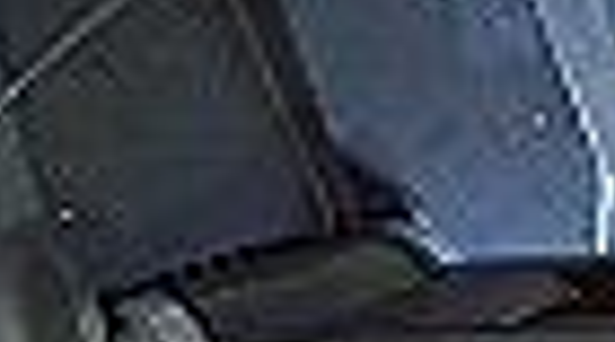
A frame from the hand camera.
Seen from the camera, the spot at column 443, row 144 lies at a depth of 57.1 centimeters.
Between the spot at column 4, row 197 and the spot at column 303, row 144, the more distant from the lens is the spot at column 303, row 144.
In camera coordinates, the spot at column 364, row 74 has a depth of 55.5 centimeters.
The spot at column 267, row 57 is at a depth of 55.2 centimeters.
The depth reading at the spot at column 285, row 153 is 53.5 centimeters.
